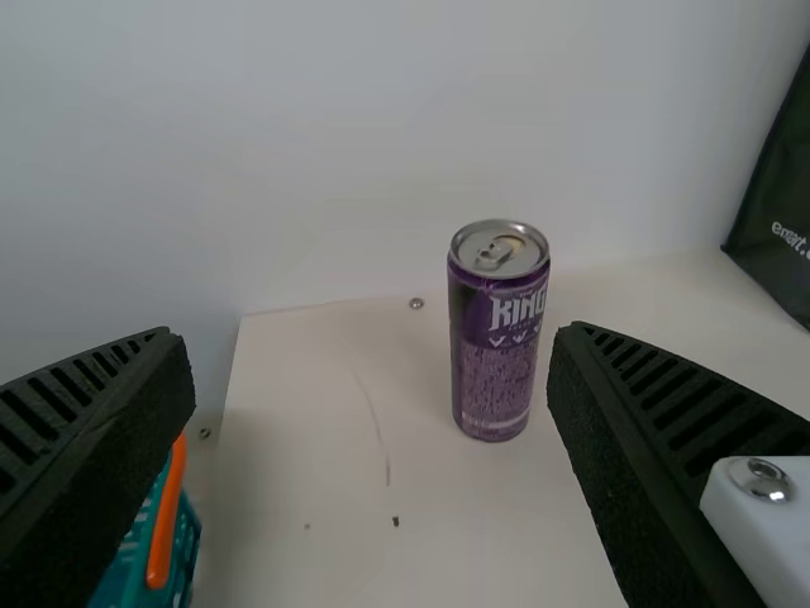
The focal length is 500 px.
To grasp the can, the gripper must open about 0.052 meters.
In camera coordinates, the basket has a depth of 0.241 meters.
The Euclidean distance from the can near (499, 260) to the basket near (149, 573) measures 0.237 meters.
